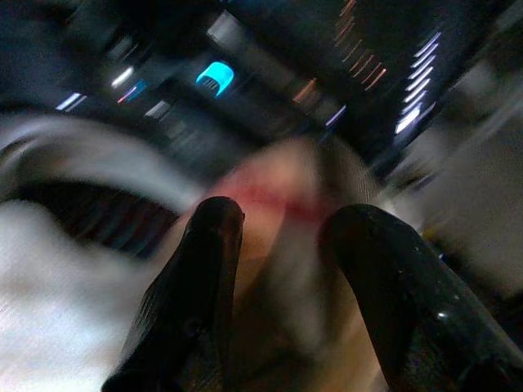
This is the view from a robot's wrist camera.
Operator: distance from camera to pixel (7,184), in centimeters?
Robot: 35.1
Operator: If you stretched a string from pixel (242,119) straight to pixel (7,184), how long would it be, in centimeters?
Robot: 28.0
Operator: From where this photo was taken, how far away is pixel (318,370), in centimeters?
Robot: 9.7
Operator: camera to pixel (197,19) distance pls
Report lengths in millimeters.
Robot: 397
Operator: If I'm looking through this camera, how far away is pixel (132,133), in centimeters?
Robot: 46.5
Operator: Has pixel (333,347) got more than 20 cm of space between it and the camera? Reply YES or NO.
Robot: NO
